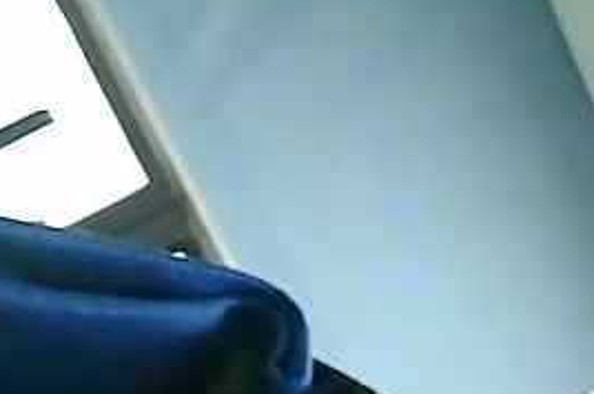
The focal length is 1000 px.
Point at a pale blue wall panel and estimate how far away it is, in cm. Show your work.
Position in the image: (355, 71)
Edge pixels: (194, 186), (558, 28)
Size in pixels = sqrt((558 - 194)^2 + (186 - 28)^2) = 397 px
Real size: about 103.4 cm
Depth = focal length * real size / size in pixels = 1000 * 103.4 / 397 = 260.5 cm
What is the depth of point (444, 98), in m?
2.594
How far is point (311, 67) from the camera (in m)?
2.544
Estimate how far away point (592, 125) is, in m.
2.653
